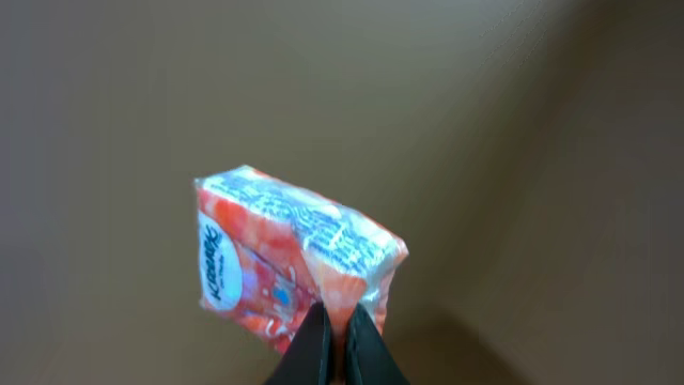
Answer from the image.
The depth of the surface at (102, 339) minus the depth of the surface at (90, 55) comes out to 2.8 in.
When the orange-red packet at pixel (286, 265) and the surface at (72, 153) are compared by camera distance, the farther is the surface at (72, 153).
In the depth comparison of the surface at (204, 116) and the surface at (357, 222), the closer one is the surface at (357, 222).
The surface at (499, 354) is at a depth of 23.0 in.
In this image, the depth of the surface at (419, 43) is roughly 12.2 in.
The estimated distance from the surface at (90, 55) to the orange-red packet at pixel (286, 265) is 7.1 in.
